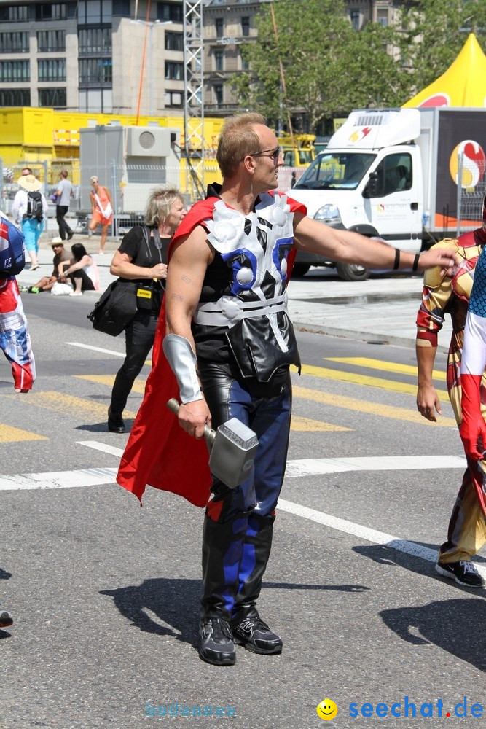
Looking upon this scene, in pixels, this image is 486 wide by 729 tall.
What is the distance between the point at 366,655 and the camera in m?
4.21

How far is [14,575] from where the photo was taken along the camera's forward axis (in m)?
5.07

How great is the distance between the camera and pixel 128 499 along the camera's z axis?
650 centimetres

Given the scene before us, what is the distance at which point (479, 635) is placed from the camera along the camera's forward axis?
14.7 ft

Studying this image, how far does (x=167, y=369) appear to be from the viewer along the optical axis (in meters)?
4.31

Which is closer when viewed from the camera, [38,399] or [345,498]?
[345,498]

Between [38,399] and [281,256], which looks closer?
[281,256]

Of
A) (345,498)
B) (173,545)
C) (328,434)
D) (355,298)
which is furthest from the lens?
(355,298)

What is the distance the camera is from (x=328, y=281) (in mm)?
21969

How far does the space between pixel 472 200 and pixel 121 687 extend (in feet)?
69.0

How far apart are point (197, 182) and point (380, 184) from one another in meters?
11.1

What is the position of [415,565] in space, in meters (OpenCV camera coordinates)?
(0.84, 0.97, 5.39)

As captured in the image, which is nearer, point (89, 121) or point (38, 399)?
point (38, 399)

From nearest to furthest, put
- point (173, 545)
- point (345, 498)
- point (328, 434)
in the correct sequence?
point (173, 545) < point (345, 498) < point (328, 434)

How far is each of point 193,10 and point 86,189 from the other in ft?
20.0

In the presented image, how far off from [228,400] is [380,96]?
76675 millimetres

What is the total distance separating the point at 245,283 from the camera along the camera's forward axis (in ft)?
13.6

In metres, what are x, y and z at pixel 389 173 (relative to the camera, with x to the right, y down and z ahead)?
(2.94, -3.84, 22.31)

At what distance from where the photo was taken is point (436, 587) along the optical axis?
5.08 meters

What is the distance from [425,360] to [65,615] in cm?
191

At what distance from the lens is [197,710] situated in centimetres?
368

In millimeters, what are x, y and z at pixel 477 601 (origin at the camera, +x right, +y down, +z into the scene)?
(1039, 1047, 4922)

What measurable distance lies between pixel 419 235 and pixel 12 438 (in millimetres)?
16077
